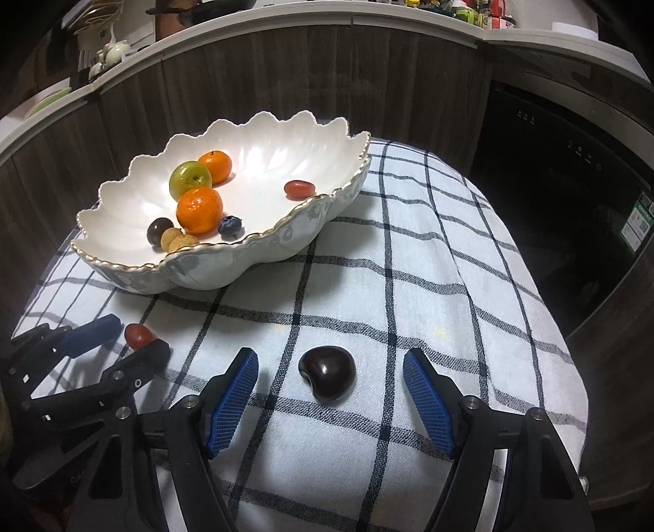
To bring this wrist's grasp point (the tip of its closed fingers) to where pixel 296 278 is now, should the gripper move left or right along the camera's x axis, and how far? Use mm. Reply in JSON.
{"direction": "left", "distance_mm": 25}

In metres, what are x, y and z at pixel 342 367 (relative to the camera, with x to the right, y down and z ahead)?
(0.006, 0.039, 0.112)

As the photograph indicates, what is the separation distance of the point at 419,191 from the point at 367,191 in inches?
2.20

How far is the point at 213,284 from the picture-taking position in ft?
0.431

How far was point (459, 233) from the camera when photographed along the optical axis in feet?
0.657

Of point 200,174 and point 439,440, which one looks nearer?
point 439,440

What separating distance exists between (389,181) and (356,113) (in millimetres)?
511

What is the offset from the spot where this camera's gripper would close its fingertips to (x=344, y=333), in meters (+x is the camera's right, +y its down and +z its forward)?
(0.007, -0.007, 0.016)

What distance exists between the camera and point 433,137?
635 mm

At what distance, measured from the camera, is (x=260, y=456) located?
100mm

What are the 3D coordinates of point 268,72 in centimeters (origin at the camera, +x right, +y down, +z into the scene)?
(-17.5, -59.0, 51.0)

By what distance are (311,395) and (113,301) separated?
191 mm

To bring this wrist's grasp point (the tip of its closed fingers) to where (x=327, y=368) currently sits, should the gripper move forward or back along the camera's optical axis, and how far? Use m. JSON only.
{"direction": "back", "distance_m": 0.018}

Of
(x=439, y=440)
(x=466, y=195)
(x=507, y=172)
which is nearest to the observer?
(x=439, y=440)

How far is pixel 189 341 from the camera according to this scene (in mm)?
142

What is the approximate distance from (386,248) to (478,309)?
0.083 m

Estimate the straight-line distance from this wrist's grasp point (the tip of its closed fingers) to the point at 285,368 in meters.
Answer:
0.028

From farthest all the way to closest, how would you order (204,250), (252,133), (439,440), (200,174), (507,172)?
(507,172)
(252,133)
(200,174)
(204,250)
(439,440)

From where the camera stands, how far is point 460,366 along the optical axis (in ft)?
0.400

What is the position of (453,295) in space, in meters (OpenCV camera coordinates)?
(0.081, 0.009, 0.151)

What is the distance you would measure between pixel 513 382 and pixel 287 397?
0.427 ft

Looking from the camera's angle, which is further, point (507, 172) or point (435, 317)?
point (507, 172)

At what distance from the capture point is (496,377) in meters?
0.114

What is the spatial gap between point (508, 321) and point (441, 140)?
71.8 cm

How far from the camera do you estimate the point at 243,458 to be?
0.321 ft

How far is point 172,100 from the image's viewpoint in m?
0.535

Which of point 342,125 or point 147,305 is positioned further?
point 342,125
